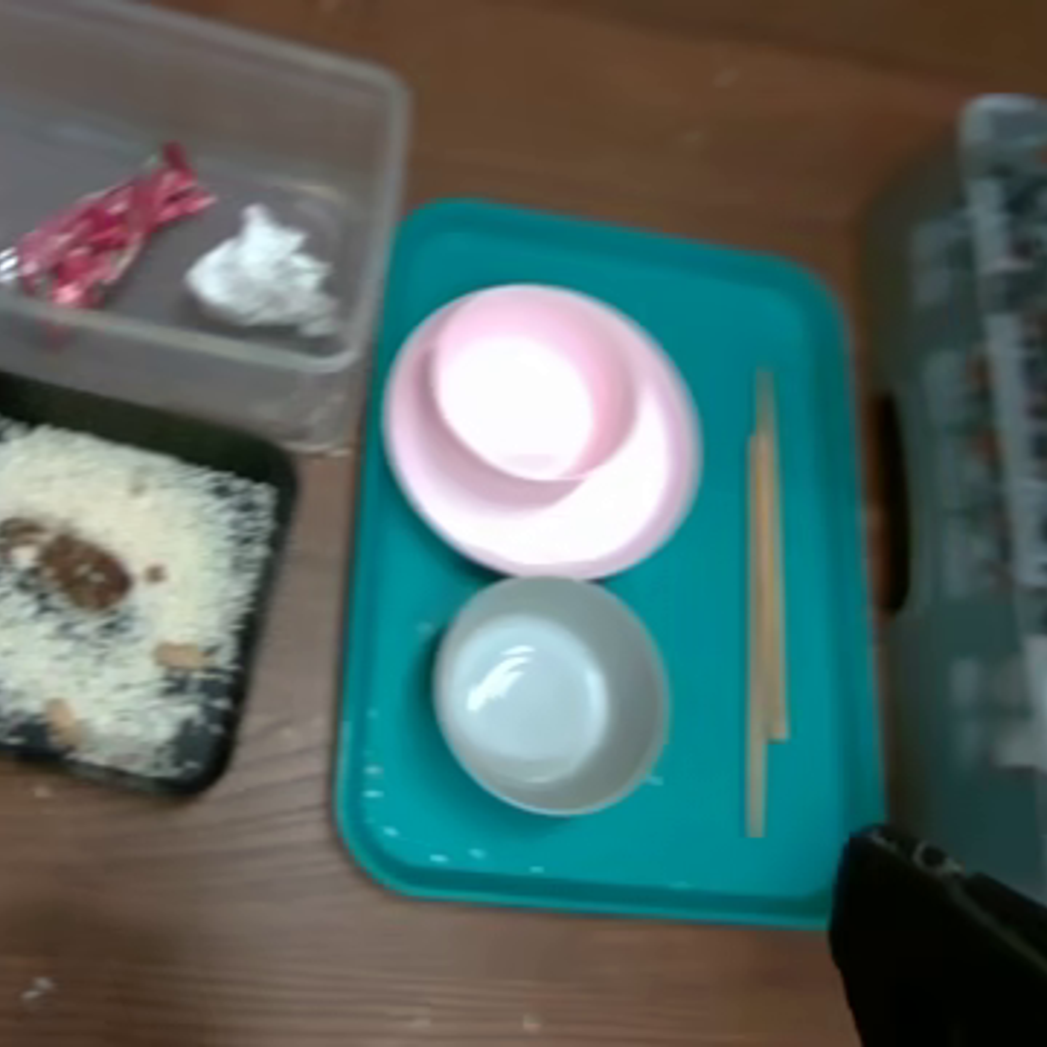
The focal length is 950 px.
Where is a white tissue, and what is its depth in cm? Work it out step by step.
Position in the image: (257, 277)
Endpoints: (225, 244), (318, 332)
Span in the image = √((318 - 225)² + (332 - 244)²) = 128 px
Actual span ≈ 7.0 cm
Depth = focal length × actual span / span in the image = 950 × 7.0 / 128 = 52.0 cm
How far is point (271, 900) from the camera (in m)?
0.47
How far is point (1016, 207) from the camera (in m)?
0.62
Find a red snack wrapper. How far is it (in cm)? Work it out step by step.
Position in the image: (71, 260)
Endpoints: (78, 202), (126, 272)
Span in the image = √((126 - 78)² + (272 - 202)²) = 85 px
Actual span ≈ 4.6 cm
Depth = focal length × actual span / span in the image = 950 × 4.6 / 85 = 51.4 cm
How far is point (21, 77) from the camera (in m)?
0.55
